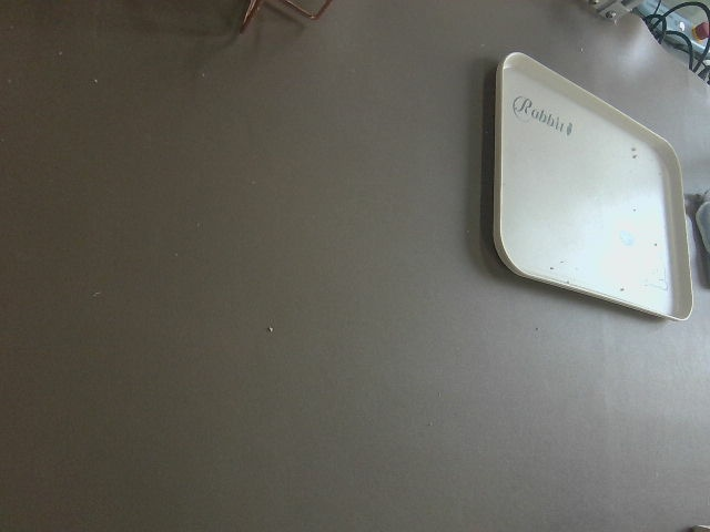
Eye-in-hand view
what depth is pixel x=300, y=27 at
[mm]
376 millimeters

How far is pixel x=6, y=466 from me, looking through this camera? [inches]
9.4 inches

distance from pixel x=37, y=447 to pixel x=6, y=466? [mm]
14 millimeters

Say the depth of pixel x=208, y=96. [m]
0.328 meters

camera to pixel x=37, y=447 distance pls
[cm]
24.7 centimeters

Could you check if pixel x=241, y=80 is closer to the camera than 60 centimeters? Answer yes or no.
Yes

